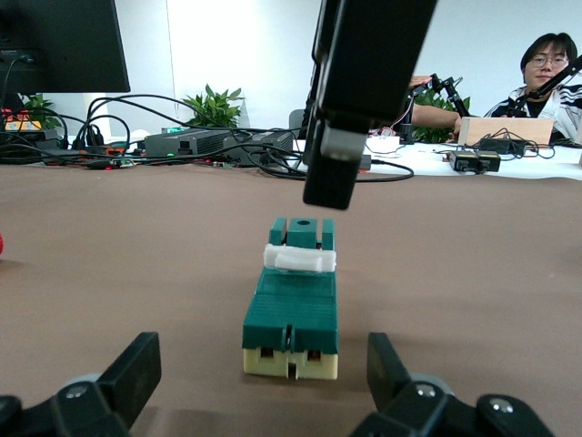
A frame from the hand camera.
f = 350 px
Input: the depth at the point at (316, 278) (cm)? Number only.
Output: 19.8
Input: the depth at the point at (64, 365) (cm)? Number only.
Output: 17.3
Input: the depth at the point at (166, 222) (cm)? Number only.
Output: 38.3
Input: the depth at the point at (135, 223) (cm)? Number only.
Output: 37.9
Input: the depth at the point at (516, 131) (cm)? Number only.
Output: 112.7
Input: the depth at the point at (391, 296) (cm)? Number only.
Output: 24.0
